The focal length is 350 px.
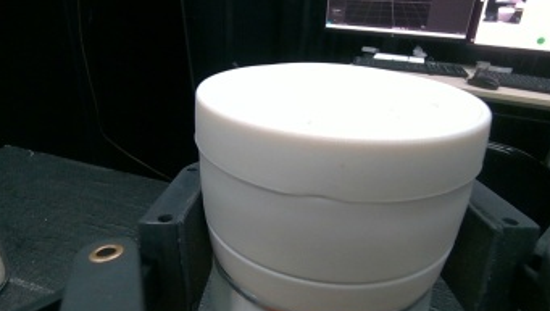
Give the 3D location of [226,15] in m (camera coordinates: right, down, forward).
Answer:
(-0.201, -0.589, 1.487)

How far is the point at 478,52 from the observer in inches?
60.28

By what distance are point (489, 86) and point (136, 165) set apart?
145.6 centimetres

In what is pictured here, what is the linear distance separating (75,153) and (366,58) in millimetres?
1316

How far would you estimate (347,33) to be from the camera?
169.8cm

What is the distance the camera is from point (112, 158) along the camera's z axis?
1.553 metres

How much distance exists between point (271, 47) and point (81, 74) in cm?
96.9

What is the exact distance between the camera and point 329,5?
1678mm

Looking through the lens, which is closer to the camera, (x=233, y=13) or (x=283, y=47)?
(x=233, y=13)

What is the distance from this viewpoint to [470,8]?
147.0 centimetres

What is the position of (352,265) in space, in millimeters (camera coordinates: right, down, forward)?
(12, 17, 53)

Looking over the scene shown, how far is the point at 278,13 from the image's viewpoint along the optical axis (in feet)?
6.425

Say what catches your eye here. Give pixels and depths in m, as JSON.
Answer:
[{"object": "wide white lid", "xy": [342, 168], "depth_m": 0.047}]

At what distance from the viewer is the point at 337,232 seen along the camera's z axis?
0.051m

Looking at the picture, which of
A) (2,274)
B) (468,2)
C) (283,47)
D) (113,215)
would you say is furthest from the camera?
(283,47)

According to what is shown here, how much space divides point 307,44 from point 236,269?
81.77 inches

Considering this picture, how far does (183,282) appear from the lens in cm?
7.1

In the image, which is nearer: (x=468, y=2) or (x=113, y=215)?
(x=113, y=215)
